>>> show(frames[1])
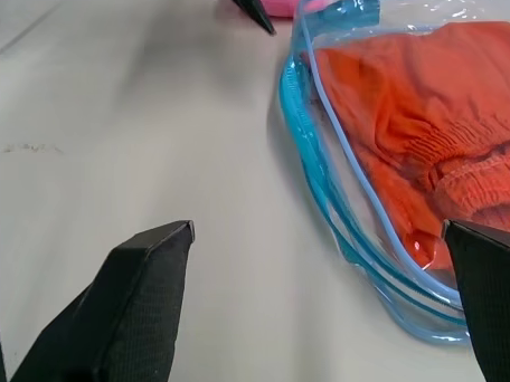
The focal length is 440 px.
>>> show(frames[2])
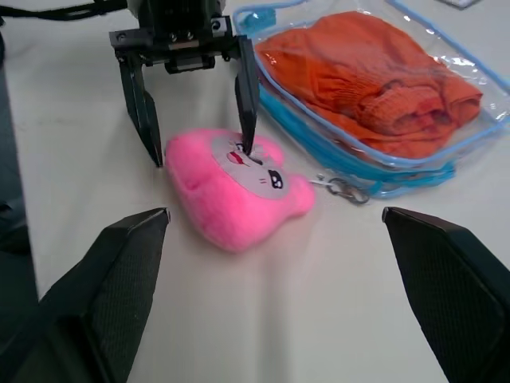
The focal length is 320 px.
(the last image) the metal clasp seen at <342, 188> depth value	24.6 cm
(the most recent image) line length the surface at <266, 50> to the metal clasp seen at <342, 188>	15.9 cm
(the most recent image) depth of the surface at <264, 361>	16.9 cm
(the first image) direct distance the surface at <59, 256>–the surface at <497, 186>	21.6 cm
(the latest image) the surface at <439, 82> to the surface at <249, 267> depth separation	9.0 cm
